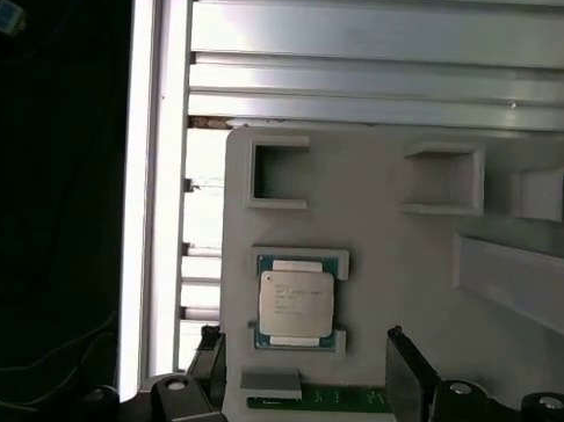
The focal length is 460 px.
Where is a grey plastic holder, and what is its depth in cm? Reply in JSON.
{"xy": [543, 203], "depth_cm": 25.2}
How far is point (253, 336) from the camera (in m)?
0.268
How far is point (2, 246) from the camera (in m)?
1.108
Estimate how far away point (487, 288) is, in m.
0.240
